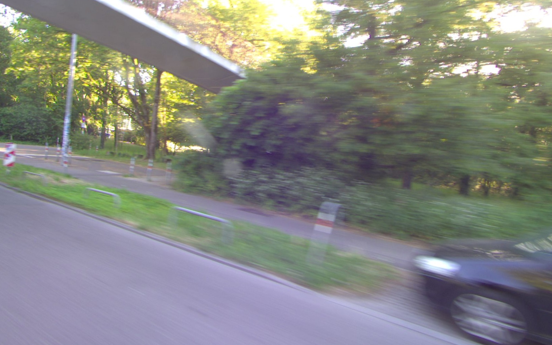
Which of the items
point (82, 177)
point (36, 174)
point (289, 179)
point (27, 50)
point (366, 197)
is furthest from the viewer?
point (27, 50)

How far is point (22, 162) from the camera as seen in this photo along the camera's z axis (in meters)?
16.8

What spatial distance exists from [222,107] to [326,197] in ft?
16.5

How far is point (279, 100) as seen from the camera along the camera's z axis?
1112 cm

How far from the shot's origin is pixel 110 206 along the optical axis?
25.5ft

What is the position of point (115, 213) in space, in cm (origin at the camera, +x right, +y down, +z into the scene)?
(-358, 87, 732)

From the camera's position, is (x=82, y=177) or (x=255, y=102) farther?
(x=82, y=177)

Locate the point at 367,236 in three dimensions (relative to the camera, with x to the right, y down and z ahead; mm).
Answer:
(2341, 1575, 8508)

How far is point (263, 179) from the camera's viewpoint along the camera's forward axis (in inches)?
403

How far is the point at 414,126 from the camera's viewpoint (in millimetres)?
7640

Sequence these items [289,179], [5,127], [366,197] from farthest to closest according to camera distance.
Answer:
1. [5,127]
2. [289,179]
3. [366,197]

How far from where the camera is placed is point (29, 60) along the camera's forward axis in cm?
2360

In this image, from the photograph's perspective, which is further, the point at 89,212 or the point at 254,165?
the point at 254,165

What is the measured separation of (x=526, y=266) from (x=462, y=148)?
4.60m

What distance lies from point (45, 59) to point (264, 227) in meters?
21.6

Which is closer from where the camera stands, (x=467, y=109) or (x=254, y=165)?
(x=467, y=109)

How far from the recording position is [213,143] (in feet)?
41.5

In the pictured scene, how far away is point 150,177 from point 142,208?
29.1ft

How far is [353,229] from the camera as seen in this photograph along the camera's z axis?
29.8 ft

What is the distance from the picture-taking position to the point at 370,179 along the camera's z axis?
33.1 ft

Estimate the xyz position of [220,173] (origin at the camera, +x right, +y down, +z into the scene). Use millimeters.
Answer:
(-2317, 43, 13835)

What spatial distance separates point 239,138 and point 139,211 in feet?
12.9

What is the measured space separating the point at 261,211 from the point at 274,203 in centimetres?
50
